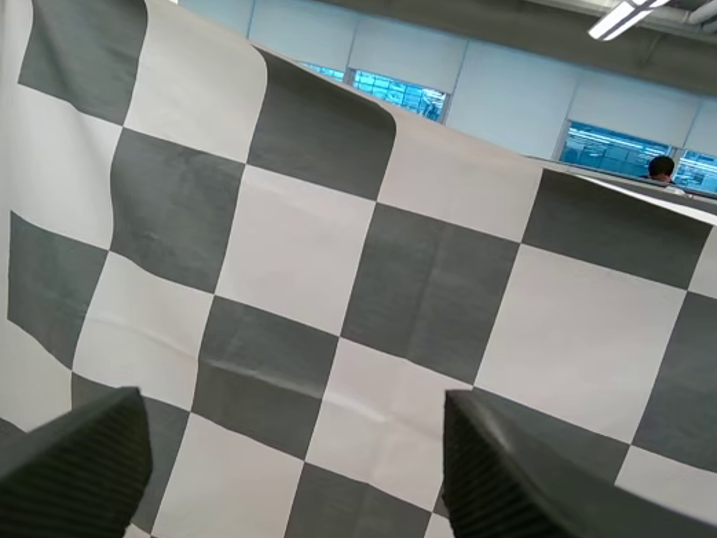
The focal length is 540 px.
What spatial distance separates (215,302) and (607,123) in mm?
5727

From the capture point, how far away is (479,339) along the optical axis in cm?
55.6

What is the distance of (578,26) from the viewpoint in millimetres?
5160

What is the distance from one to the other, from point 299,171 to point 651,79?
18.621 feet

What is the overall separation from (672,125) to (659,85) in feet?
1.367

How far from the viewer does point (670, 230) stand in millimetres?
495

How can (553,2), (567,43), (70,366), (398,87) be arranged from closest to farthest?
(70,366) → (553,2) → (567,43) → (398,87)

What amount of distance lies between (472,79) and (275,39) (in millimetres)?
2246

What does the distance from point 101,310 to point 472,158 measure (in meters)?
0.478

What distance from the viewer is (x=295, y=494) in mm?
630

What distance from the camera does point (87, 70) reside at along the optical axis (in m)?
0.622

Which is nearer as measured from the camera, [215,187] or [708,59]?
[215,187]

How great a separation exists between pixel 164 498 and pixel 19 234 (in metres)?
0.383

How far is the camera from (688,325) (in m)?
0.493

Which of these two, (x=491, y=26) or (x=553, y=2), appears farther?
(x=491, y=26)

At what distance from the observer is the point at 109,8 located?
0.609 meters

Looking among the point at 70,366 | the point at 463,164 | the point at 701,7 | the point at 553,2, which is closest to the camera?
the point at 463,164

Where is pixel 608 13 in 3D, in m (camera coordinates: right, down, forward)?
(2.042, -2.090, 4.307)

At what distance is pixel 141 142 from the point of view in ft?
2.042

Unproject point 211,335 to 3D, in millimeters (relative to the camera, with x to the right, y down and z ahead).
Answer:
(-175, 79, 633)

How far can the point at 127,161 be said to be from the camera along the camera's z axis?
2.057 ft

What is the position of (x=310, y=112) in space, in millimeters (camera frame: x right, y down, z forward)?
(-53, -172, 583)

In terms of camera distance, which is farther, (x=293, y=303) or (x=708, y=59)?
(x=708, y=59)
